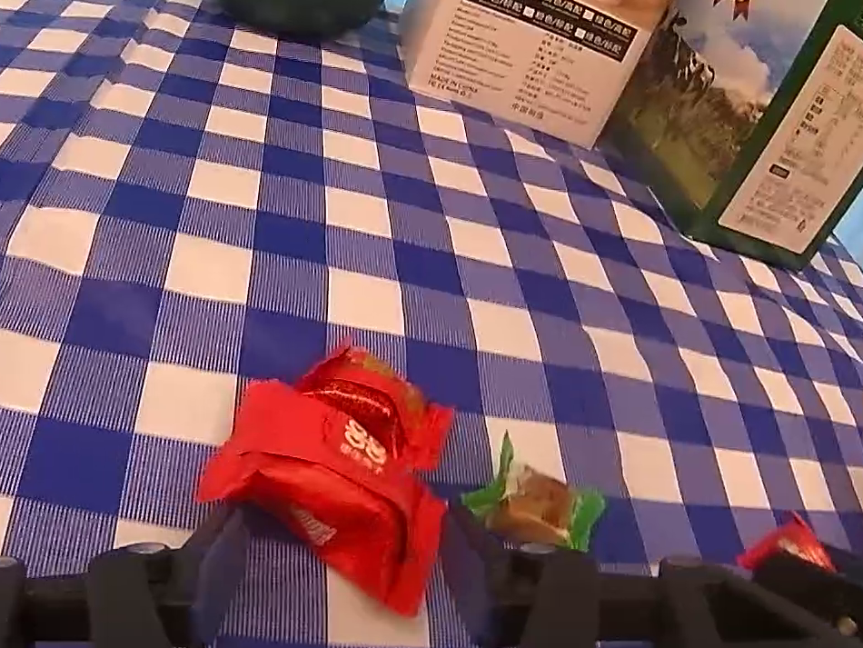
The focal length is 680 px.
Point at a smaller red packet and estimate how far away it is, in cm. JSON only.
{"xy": [367, 388], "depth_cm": 20.0}
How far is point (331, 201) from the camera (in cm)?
28.1
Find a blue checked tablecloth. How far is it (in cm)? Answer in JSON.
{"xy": [94, 234], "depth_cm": 22.5}
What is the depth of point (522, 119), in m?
0.41
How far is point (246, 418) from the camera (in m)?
0.18
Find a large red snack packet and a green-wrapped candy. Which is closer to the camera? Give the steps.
Large red snack packet: at (339, 496), depth ≈ 16.4 cm
Green-wrapped candy: at (534, 502), depth ≈ 19.4 cm
Comparison: 16.4 < 19.4
Closer: large red snack packet
